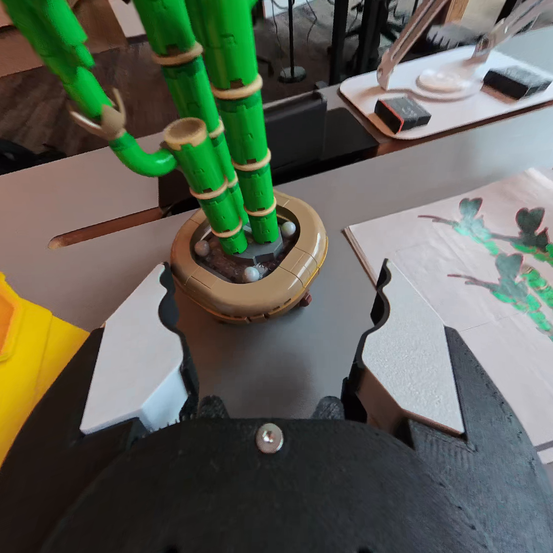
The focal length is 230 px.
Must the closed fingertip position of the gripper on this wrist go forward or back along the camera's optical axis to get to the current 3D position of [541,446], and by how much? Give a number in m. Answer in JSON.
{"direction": "back", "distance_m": 0.033}

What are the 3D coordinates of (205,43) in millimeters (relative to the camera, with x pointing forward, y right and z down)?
(67, -20, -67)

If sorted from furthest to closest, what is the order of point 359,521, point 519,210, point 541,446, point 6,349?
1. point 519,210
2. point 541,446
3. point 6,349
4. point 359,521

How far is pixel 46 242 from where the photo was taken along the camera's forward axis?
9.59 inches

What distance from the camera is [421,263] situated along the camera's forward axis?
0.18 meters

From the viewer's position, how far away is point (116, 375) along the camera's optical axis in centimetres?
6.7

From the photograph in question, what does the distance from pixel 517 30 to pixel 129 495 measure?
501 mm

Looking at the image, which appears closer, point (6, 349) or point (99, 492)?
point (99, 492)

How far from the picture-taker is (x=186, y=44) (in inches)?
2.98

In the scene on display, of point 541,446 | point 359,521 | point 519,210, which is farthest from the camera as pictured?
point 519,210

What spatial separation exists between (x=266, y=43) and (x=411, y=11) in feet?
4.53

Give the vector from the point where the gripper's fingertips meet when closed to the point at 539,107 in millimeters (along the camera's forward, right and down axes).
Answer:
(110, 298, -177)

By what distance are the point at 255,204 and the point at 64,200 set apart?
0.30 metres

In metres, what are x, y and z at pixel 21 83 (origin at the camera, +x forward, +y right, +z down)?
(2.716, -2.989, -2.257)

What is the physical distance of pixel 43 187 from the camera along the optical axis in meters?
0.29

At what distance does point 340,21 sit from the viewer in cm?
131.4

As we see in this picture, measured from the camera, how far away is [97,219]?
254mm

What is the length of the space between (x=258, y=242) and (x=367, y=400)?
0.10 m

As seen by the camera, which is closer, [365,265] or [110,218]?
[365,265]

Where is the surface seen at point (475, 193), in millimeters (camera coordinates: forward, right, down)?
(206, 176, -73)

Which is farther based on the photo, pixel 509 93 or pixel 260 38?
pixel 260 38

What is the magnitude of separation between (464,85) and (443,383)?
379 millimetres

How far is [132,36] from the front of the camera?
297.1 centimetres

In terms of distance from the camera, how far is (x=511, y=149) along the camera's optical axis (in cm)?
23.2

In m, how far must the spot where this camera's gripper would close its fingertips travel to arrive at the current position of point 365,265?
0.08

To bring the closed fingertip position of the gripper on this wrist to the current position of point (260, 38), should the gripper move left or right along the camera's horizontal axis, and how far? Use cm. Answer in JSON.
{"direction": "left", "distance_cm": 17.6}
